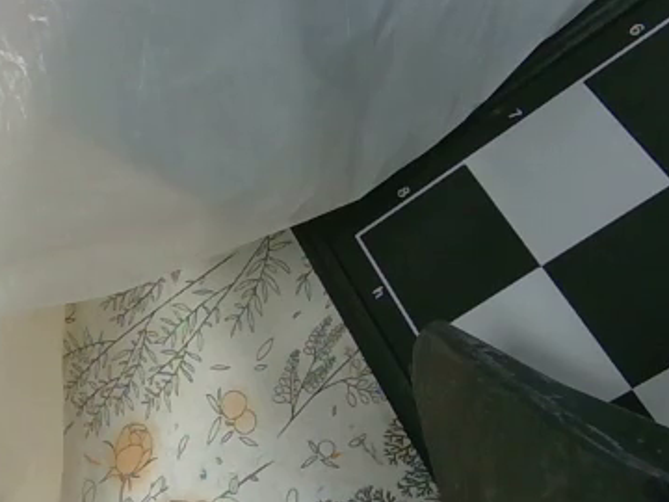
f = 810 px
How far does the spot at (311,395) lie from the point of view of this shot?

26.6cm

For my depth test, please say which of the spot at (629,417) and the spot at (649,153) is the farther object.

The spot at (649,153)

Tell me how far into the scene the spot at (415,6) sits, measured from the camera.

18.8cm

distance camera the spot at (301,114)

18.7cm

